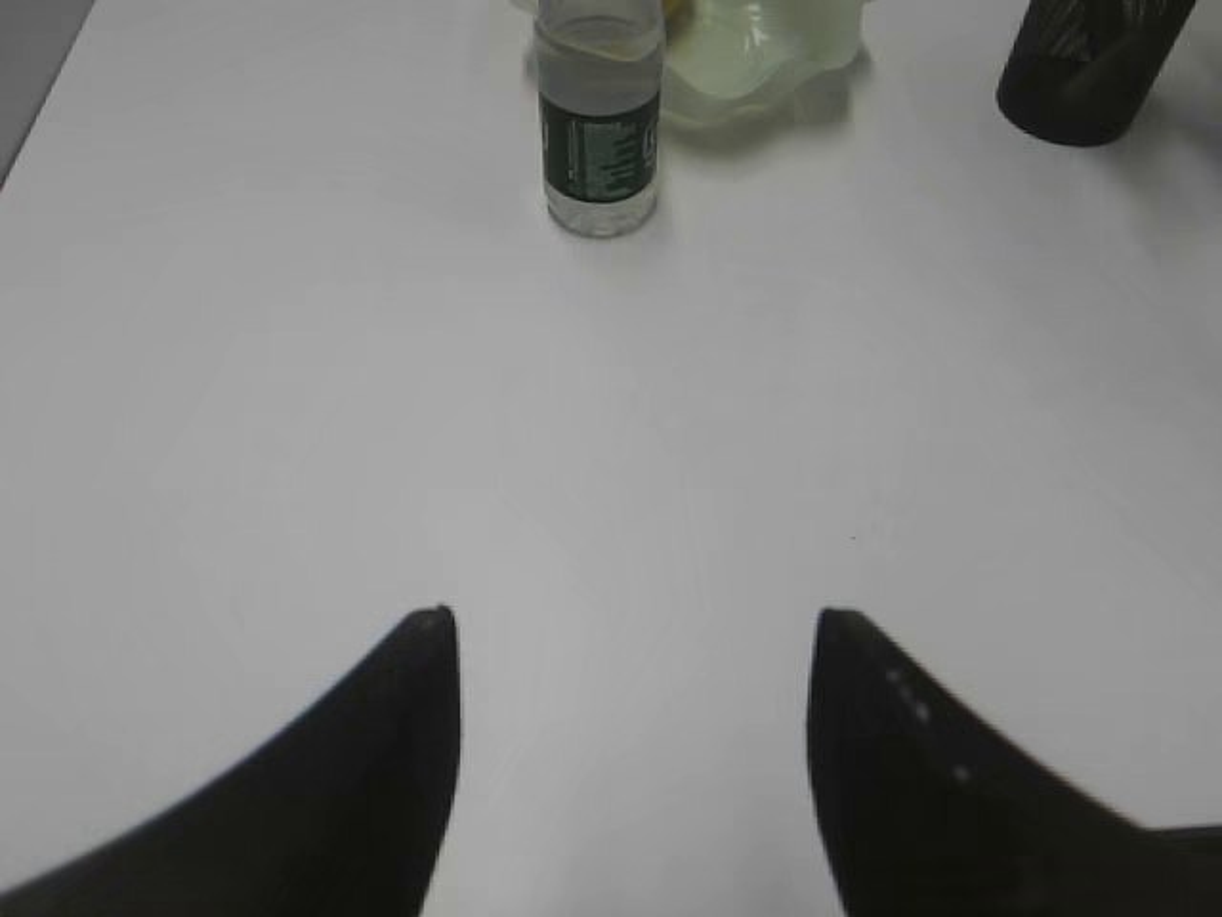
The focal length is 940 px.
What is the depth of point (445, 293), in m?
0.466
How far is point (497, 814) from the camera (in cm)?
32.3
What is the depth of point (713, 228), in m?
0.496
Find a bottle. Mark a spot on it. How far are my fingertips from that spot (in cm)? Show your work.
Where the fingertips would meet: pixel (628, 673), depth ≈ 12.0 cm
Bottle: pixel (596, 46), depth ≈ 41.0 cm
Forward = object depth - fingertip depth = 41.0 - 12.0 = 29.0 cm
Right of the fingertips ≈ -0.9 cm
Down from the fingertips ≈ -19.6 cm
Total distance = √(forward² + right² + down²) = √(29.0² + (-0.9)² + (-19.6)²) = 35.0 cm
